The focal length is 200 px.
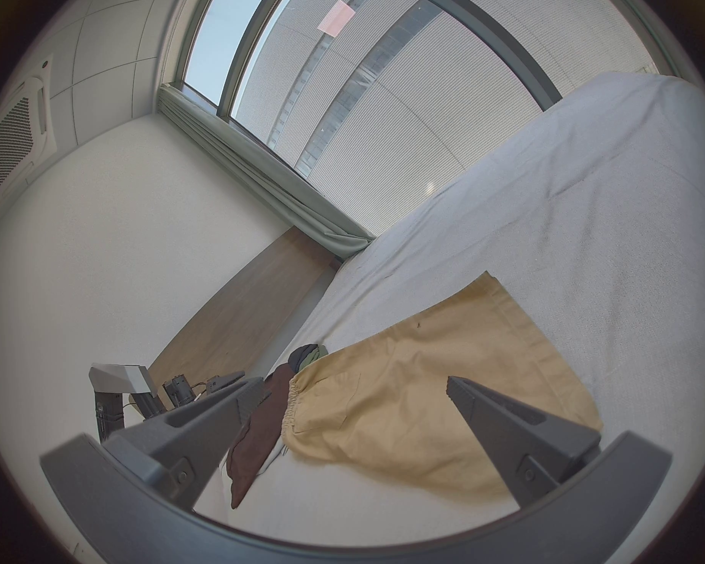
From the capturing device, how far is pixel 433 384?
0.695 feet

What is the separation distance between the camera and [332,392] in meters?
0.341

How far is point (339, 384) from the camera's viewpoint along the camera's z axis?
345 millimetres

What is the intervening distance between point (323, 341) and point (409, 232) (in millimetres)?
535

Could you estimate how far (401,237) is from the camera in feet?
2.715

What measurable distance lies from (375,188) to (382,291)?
843mm

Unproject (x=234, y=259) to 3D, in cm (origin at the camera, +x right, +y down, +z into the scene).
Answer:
(-72.5, -13.5, 110.1)

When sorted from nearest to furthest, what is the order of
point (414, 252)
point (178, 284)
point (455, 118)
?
point (414, 252) → point (455, 118) → point (178, 284)

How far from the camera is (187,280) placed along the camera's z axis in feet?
2.938

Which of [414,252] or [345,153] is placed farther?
[345,153]

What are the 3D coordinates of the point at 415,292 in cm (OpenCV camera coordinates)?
(13.9, 2.3, 42.8)

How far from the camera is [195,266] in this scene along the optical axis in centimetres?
94.8

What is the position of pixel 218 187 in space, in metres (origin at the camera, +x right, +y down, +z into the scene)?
(-0.994, -0.696, 1.206)

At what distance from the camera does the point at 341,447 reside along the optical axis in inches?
8.96

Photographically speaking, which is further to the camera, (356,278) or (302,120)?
(302,120)

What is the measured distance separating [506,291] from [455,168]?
1.007 m

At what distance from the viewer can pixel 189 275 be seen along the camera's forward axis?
2.986 feet

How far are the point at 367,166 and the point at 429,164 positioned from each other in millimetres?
361

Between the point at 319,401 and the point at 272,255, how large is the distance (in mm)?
1066

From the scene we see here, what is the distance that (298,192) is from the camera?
1.202 metres

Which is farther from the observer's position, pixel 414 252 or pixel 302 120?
pixel 302 120

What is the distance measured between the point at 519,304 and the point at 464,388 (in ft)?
0.659

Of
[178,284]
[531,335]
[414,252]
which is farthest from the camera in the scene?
[178,284]
